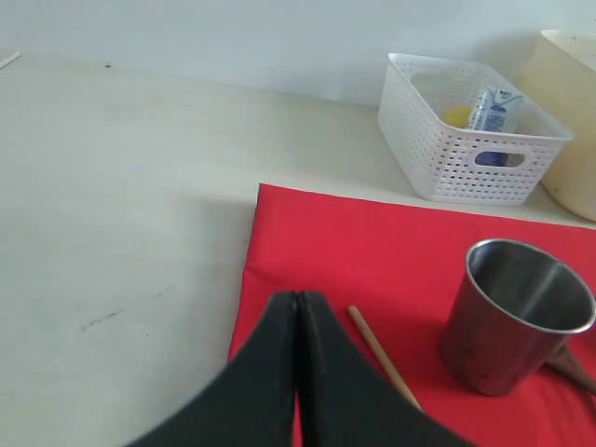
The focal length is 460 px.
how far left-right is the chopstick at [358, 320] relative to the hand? 44 mm to the right
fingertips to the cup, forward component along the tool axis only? approximately 174 mm
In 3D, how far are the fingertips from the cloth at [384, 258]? approximately 279 mm
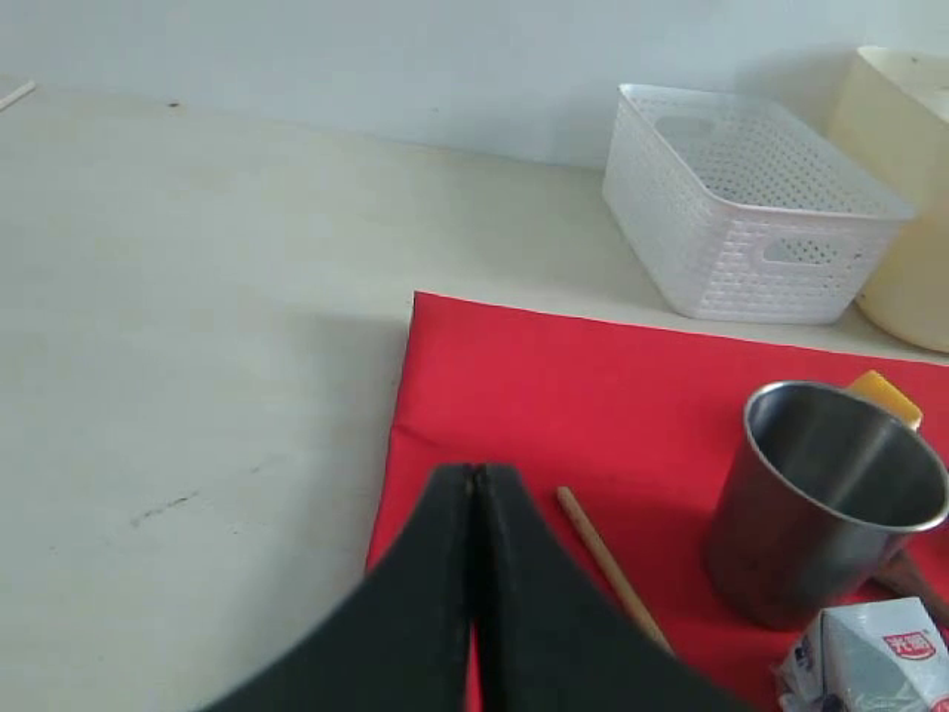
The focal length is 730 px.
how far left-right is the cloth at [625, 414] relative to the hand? 80 mm to the right
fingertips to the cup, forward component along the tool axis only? approximately 174 mm
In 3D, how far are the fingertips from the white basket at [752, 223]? approximately 374 mm
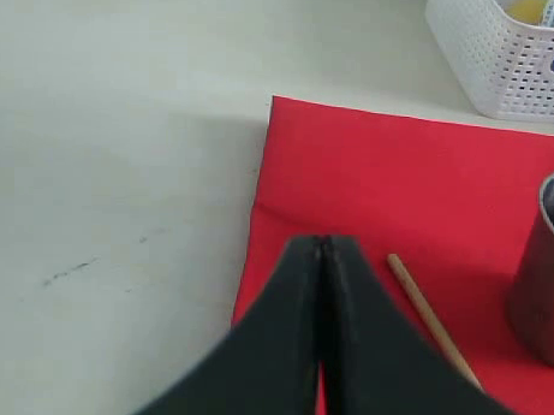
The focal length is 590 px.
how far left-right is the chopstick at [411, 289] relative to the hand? 48 mm to the right
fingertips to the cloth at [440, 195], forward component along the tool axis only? approximately 245 mm
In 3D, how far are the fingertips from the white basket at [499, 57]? approximately 374 mm
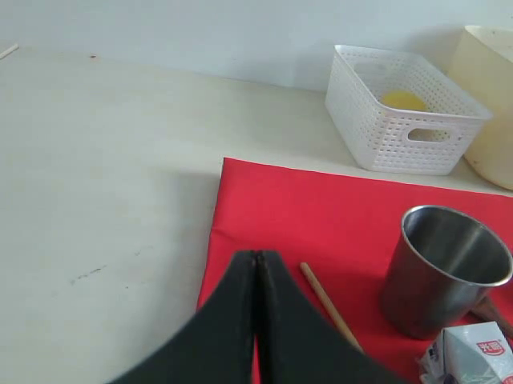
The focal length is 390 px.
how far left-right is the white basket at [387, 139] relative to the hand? 152 mm to the right
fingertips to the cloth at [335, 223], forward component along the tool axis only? approximately 246 mm
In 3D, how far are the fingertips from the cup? approximately 255 mm
